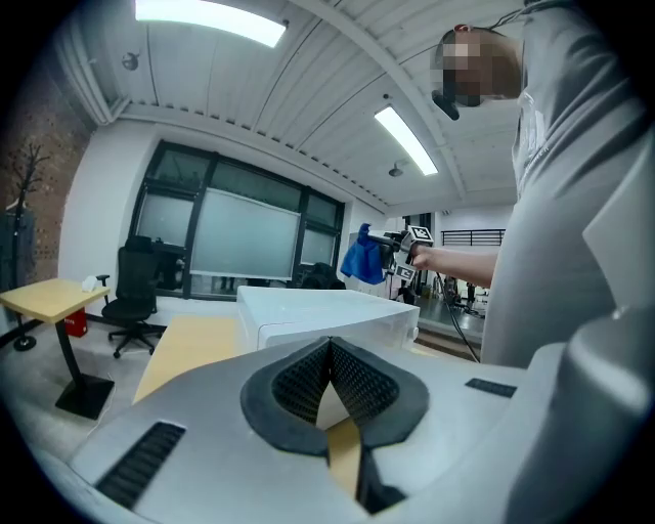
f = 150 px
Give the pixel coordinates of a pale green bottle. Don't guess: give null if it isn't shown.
null
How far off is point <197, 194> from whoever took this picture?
6 feet
